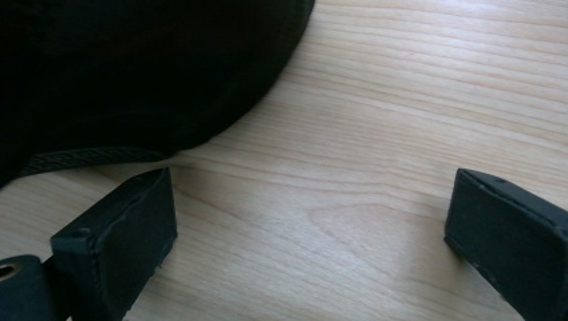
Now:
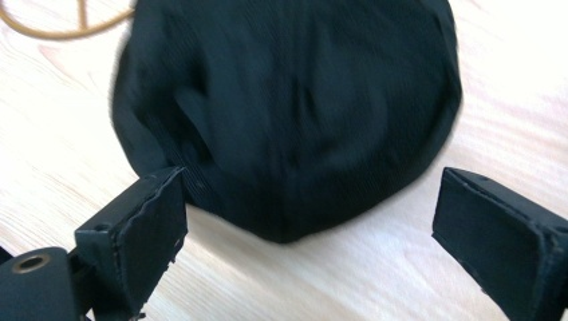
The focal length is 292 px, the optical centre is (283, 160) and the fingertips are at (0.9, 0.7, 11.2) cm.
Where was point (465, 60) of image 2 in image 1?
out of view
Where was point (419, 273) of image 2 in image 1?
[343, 244]
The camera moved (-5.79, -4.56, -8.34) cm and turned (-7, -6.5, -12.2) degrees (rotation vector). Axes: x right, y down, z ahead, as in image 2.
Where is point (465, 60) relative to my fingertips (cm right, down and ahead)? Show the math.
Same point in image 1: out of view, so can't triangulate
Estimated depth ≈ 23.4 cm
Right of the camera = (x - centre x) × depth / focal length = (465 - 283) × 23.4 / 292 = 14.6 cm
Down from the camera = (y - centre y) × depth / focal length = (60 - 160) × 23.4 / 292 = -8.0 cm
From the fingertips = (right, down, depth) - fingertips = (14.6, -8.0, 23.4) - (0.9, 0.7, 11.2) = (13.7, -8.7, 12.2) cm
Would closing now pinch that exact spot? no
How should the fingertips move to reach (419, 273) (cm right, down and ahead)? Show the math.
Same point in image 1: (343, 244)
Lens distortion: small
With the camera's turn undone = (343, 244) rotated by (7, 6.5, 12.2) degrees = (360, 223)
Disparity in x = 360 - 419 = -59 px
Pixels from centre = 360 - 283 = 77 px
Depth = (focal length × move right - pixels from centre × move ahead) / disparity = (292 × (-5.79) - 77 × (-8.34)) / (-59) = (-1690.68 - (-642.18)) / (-59) = -1048.5 / (-59) = 17.8 cm
Right of the camera ≈ 8.4 cm
Down from the camera ≈ 7.0 cm
From the fingertips = (right, down, depth) - fingertips = (8.4, 7.0, 17.8) - (0.9, 0.7, 11.2) = (7.5, 6.3, 6.6) cm
Would closing now pinch that exact spot? no
